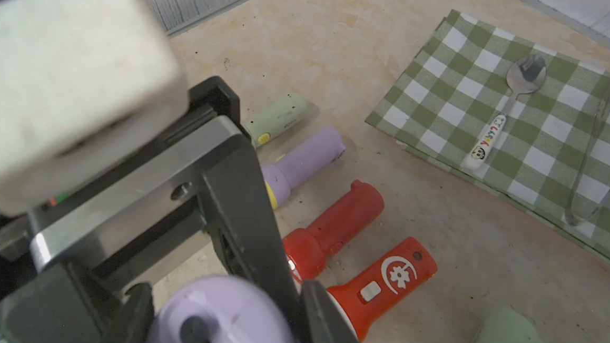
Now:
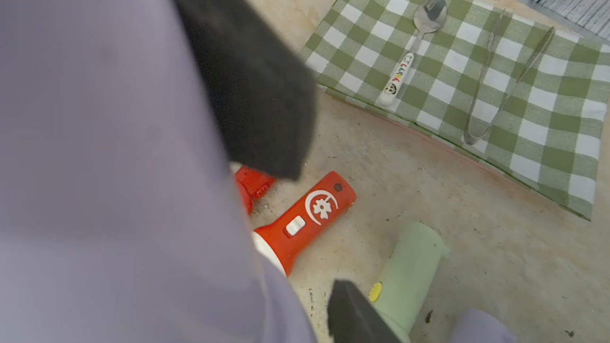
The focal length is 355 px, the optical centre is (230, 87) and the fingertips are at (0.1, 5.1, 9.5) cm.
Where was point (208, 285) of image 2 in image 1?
out of view
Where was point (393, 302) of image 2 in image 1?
out of view
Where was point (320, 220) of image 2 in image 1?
[396, 289]
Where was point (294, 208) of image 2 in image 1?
[369, 272]
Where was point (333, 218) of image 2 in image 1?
[411, 288]
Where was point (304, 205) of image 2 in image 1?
[380, 270]
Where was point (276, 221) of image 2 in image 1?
[349, 283]
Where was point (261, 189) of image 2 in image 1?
[335, 246]
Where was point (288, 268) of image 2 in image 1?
[362, 334]
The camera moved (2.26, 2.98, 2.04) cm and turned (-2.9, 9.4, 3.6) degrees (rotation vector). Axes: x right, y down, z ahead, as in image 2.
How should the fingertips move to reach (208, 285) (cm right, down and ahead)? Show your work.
Same point in image 1: out of view, so can't triangulate
Depth by eye ≈ 5.2 cm
Right of the camera ≈ -0.3 cm
Down from the camera ≈ 2.7 cm
From the fingertips = (right, down, depth) - fingertips = (-0.3, 2.7, 5.2) - (0.1, 5.1, 9.5) = (-0.4, -2.4, -4.3) cm
If I closed now, would that point be between the fingertips? no
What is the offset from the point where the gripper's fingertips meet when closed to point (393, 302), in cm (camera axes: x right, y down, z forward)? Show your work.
Same point in image 1: out of view, so can't triangulate
Depth by eye ≈ 28.7 cm
Right of the camera ≈ 13.2 cm
Down from the camera ≈ 16.2 cm
From the fingertips = (right, down, depth) - fingertips = (13.2, 16.2, 28.7) - (0.1, 5.1, 9.5) = (13.1, 11.1, 19.2) cm
If I closed now, would that point be between the fingertips? no
